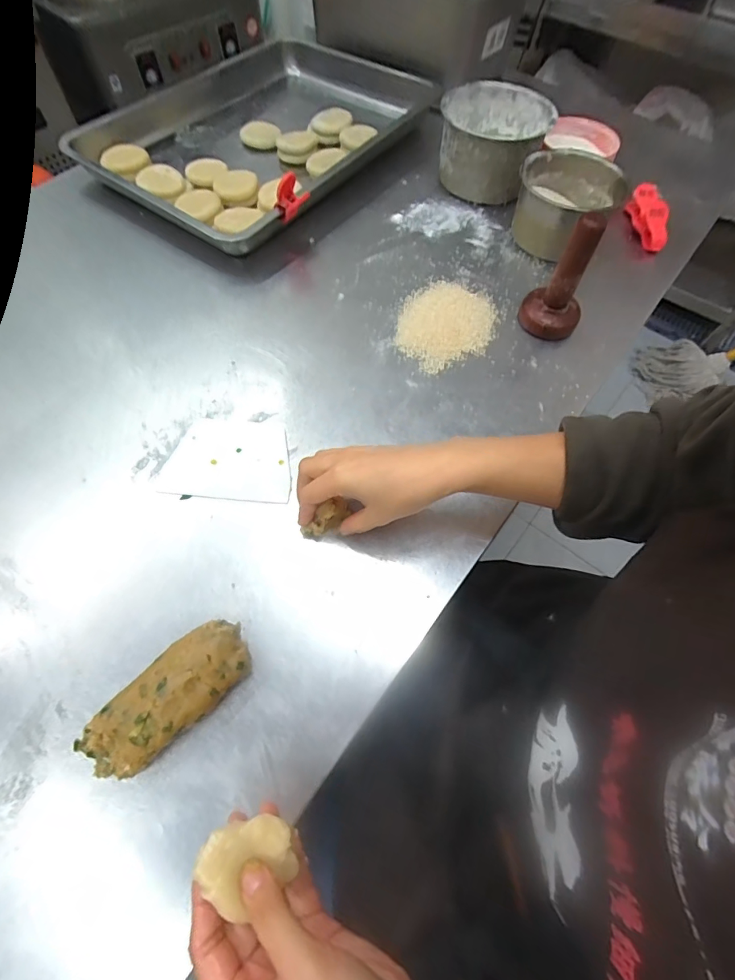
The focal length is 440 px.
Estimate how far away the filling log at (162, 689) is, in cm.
32.9
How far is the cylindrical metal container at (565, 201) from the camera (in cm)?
58.0
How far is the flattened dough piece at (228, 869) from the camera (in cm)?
25.1
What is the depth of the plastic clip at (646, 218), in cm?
61.0
